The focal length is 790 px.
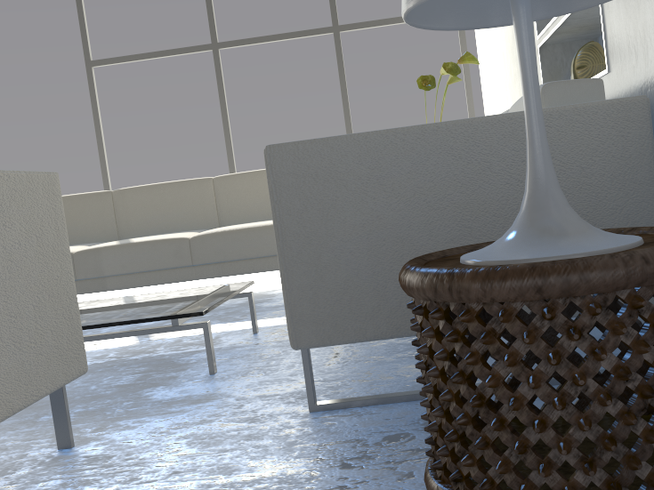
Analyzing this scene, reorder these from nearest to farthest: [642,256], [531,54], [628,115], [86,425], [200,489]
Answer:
[642,256]
[531,54]
[200,489]
[628,115]
[86,425]

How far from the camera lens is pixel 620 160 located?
5.19ft

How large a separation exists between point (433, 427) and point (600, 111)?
0.81 metres

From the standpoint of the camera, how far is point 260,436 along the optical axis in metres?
1.62

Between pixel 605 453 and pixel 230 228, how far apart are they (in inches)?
115

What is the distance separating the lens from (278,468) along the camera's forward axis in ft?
4.64

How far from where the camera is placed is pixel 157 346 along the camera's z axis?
2944mm

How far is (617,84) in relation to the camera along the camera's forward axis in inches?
74.6

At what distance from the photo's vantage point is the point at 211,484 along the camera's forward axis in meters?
1.38

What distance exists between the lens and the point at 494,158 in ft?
5.28

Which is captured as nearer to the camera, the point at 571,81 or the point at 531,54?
the point at 531,54

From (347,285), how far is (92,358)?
5.01ft

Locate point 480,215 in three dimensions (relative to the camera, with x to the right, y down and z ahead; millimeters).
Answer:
(319, -61, 1621)

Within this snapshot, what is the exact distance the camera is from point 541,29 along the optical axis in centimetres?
285

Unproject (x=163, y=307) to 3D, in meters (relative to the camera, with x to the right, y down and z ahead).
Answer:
(-0.51, 0.19, 2.49)

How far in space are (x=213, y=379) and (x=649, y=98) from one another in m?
1.35

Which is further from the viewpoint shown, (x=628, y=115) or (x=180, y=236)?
(x=180, y=236)

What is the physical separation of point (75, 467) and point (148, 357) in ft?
3.73

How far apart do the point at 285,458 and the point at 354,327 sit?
0.33m

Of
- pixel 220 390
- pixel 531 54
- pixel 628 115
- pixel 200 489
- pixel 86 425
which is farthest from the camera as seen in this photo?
pixel 220 390

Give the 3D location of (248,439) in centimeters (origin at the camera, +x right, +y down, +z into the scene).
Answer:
(-16, 39, 161)

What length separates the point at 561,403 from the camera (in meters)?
0.96

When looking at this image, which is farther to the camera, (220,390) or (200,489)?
(220,390)
